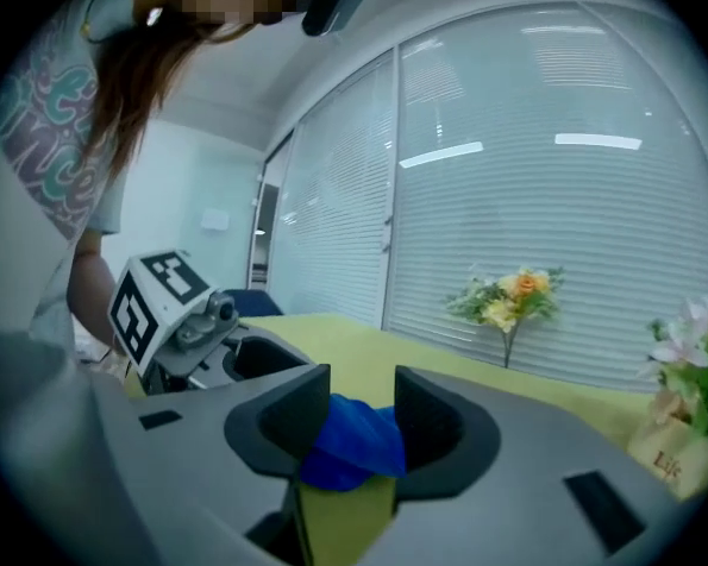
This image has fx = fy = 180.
<question>Using depth, how far is the spot at [398, 173] from the spot at [277, 131]?</question>
<answer>Approx. 215.4 centimeters.</answer>
<question>Work out how far the spot at [472, 356] is from the spot at [294, 225].</question>
<answer>Approx. 114.9 centimeters.</answer>
<question>Find which of the spot at [375, 199] and the spot at [292, 155] lies farther from the camera.</question>
<answer>The spot at [292, 155].</answer>
<question>The spot at [472, 356] and the spot at [277, 131]: how much farther off is the second one?</question>
<answer>Approx. 132.4 centimeters.</answer>
<question>Which of the spot at [294, 225] and the spot at [398, 173] is at the greater distance from the camera?</question>
<answer>The spot at [294, 225].</answer>
<question>Could you estimate how far the spot at [382, 275] is from the camera?</question>
<answer>Approx. 59.1 centimeters.</answer>
